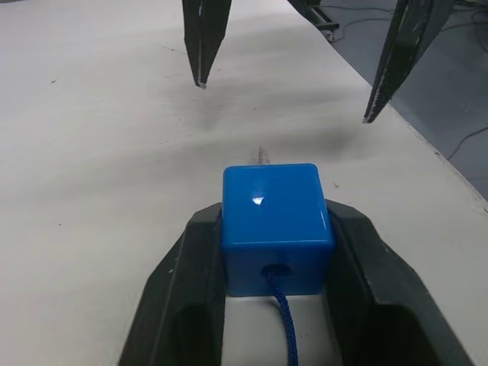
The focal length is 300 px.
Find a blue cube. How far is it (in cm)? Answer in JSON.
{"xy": [276, 223], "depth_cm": 7.7}
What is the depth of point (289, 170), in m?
0.089
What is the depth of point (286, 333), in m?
0.083
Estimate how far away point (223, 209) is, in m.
0.082
